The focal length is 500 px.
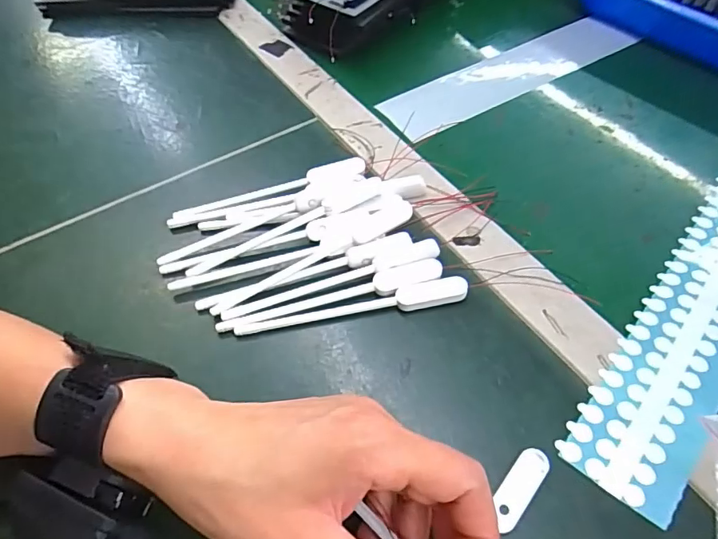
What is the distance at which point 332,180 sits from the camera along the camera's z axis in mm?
366

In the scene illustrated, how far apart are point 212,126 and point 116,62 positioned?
0.150 meters

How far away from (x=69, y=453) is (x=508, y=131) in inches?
14.16

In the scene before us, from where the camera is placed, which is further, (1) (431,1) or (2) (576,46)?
(1) (431,1)

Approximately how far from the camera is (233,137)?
16.56 inches

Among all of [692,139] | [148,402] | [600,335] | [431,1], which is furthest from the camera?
[431,1]

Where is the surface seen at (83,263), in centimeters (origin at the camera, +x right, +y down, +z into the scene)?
(-19.2, -0.4, 35.0)

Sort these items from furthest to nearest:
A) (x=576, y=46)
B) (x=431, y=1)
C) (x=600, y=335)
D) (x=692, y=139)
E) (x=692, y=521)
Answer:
1. (x=431, y=1)
2. (x=576, y=46)
3. (x=692, y=139)
4. (x=600, y=335)
5. (x=692, y=521)

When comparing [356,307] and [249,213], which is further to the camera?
[249,213]

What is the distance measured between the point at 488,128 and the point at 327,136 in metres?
0.132

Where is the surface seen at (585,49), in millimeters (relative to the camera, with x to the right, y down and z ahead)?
(220, -214, 491)

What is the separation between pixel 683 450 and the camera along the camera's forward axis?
261 mm

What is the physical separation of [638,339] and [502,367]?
0.276 feet

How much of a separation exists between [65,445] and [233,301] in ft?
0.415

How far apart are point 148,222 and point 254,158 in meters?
0.097

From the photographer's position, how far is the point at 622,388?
0.282 metres

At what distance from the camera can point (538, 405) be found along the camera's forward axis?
280 mm

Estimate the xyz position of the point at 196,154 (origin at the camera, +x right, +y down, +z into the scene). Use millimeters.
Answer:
(-133, -94, 410)

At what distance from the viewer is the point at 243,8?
0.545 m

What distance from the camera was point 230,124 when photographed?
0.431m

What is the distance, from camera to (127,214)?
0.371 metres

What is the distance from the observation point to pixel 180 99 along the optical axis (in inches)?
17.91

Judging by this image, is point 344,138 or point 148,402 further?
point 344,138
